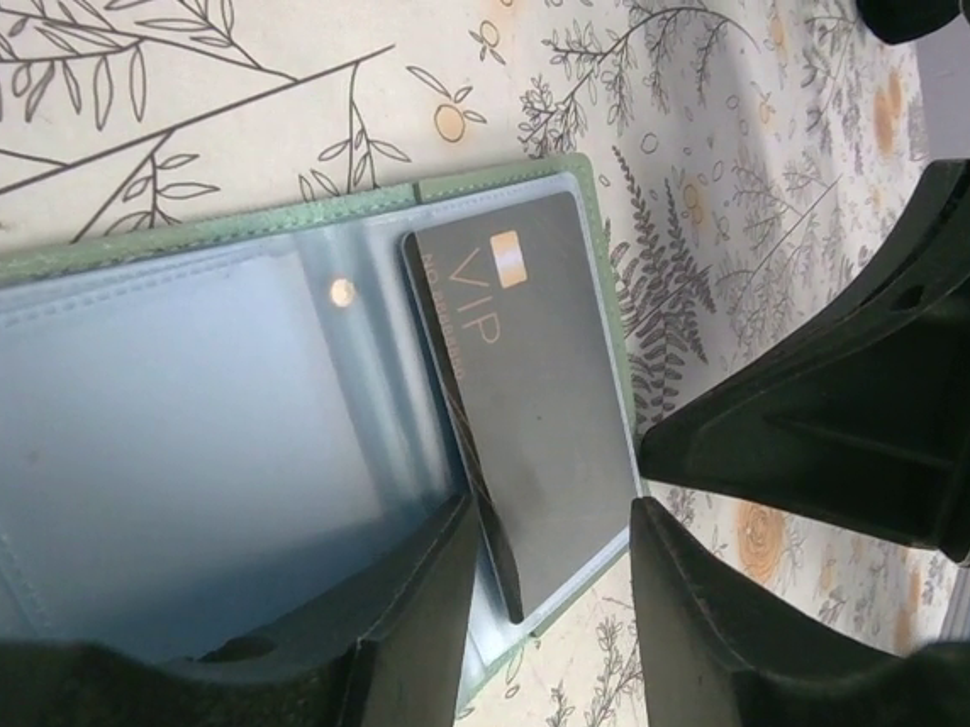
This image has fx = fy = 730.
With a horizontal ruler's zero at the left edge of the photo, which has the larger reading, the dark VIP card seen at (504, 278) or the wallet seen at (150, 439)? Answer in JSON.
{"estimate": "the dark VIP card"}
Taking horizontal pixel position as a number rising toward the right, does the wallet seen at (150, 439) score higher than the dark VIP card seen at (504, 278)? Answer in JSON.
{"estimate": "no"}
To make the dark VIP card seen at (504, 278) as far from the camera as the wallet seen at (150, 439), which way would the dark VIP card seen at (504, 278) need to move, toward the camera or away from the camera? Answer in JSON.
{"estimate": "toward the camera"}
